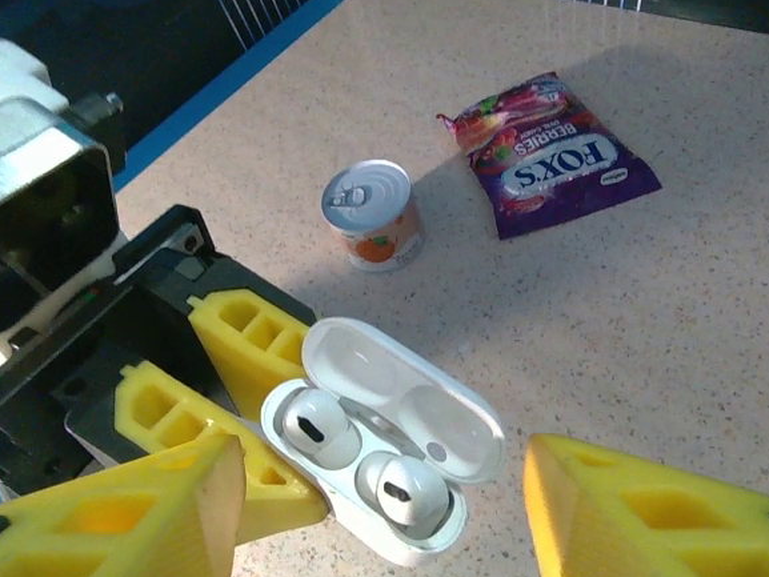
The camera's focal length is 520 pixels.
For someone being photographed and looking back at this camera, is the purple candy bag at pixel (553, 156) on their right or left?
left
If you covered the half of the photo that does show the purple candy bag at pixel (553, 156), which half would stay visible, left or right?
left
